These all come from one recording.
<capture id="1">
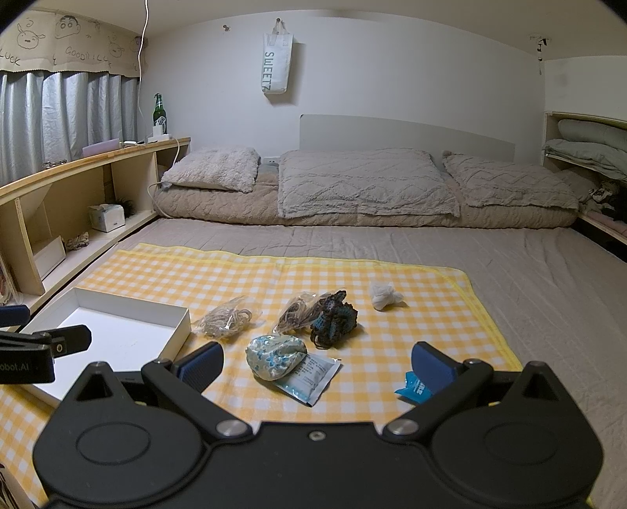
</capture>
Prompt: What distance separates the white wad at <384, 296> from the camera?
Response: about 57.0 centimetres

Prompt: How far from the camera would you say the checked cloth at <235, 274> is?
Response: about 70.7 centimetres

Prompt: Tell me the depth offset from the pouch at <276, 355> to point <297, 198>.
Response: about 63.2 centimetres

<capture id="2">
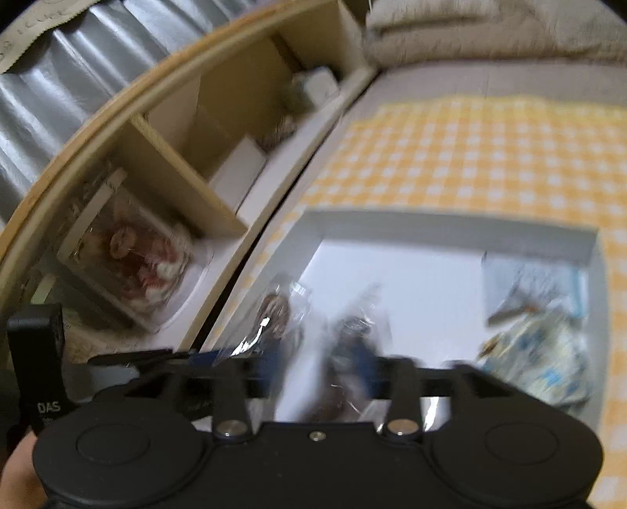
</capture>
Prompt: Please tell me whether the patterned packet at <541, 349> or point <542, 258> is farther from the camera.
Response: point <542, 258>

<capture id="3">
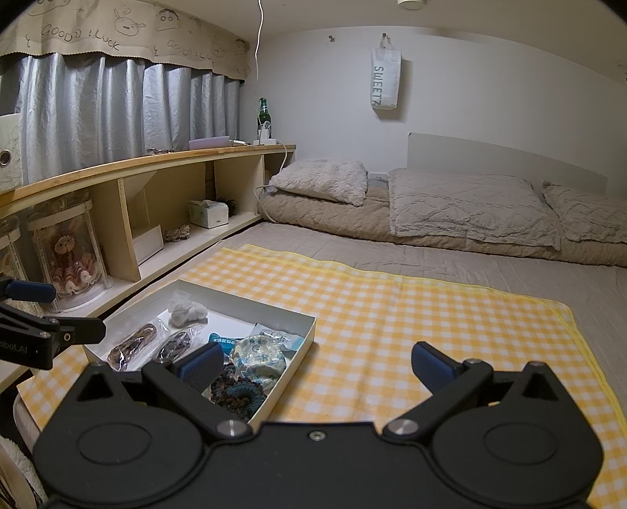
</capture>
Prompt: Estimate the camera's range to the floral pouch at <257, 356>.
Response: about 39.5 centimetres

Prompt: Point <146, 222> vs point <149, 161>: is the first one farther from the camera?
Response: yes

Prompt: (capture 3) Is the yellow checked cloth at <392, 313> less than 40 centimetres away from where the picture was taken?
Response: no

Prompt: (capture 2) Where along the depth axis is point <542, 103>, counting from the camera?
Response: about 31.8 centimetres

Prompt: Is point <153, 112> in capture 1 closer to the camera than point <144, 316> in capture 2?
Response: no

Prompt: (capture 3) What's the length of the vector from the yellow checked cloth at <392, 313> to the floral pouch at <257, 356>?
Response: about 32.1 centimetres

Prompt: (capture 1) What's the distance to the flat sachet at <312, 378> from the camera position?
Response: about 39.7 centimetres

